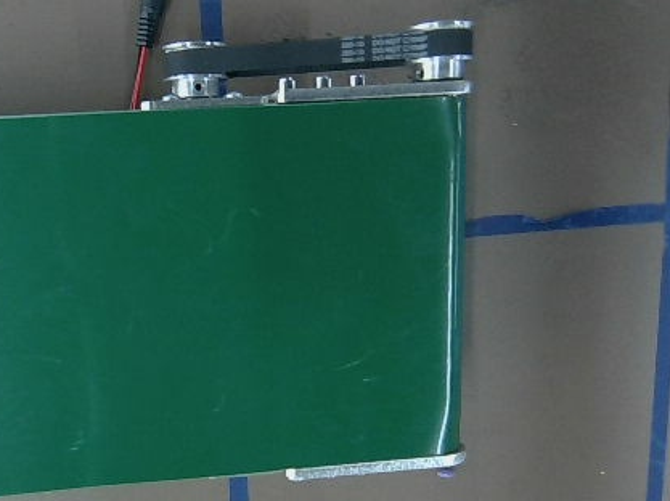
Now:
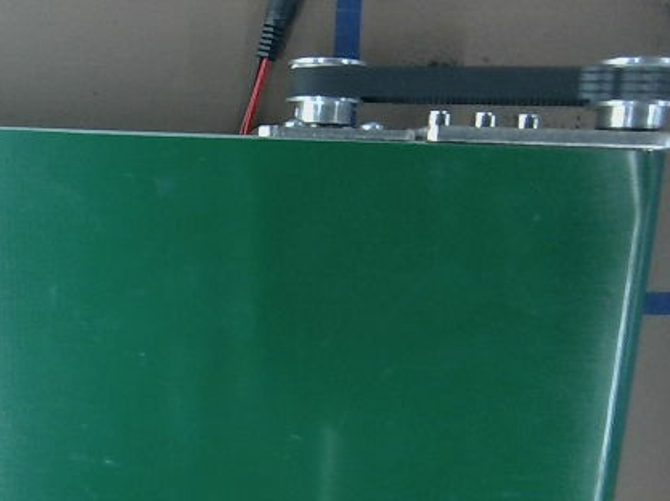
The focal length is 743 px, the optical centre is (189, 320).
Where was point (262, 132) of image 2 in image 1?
[144, 107]
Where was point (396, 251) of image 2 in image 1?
[263, 196]
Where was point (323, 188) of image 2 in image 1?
[199, 149]
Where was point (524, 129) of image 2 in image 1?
[354, 86]
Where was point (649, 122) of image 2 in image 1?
[451, 73]
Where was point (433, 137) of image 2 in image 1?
[281, 99]
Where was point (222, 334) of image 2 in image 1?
[129, 279]
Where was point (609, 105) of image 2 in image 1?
[419, 62]
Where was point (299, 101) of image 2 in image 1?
[174, 80]
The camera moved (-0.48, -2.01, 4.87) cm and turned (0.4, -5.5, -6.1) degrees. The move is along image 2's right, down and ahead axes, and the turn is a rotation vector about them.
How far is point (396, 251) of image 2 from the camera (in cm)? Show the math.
In image 1: (263, 196)
Lens distortion: small
Corrected for the turn = (263, 196) rotated by (-0.4, 5.5, 6.1) degrees = (348, 212)
Disparity in x = 348 − 396 = -48 px
Pixels from centre = 348 − 189 = 159 px
Depth = (focal length × move right − pixels from centre × move ahead) / disparity = (743 × (-0.48) − 159 × 4.87) / (-48) = (-356.64 − 774.33) / (-48) = -1130.97 / (-48) = 23.6 cm
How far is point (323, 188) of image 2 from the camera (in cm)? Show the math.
In image 1: (199, 149)
Lens distortion: small
Corrected for the turn = (199, 149) rotated by (-0.4, 5.5, 6.1) degrees = (288, 159)
Disparity in x = 288 − 323 = -35 px
Pixels from centre = 288 − 189 = 99 px
Depth = (focal length × move right − pixels from centre × move ahead) / disparity = (743 × (-0.48) − 99 × 4.87) / (-35) = (-356.64 − 482.13) / (-35) = -838.77 / (-35) = 24.0 cm
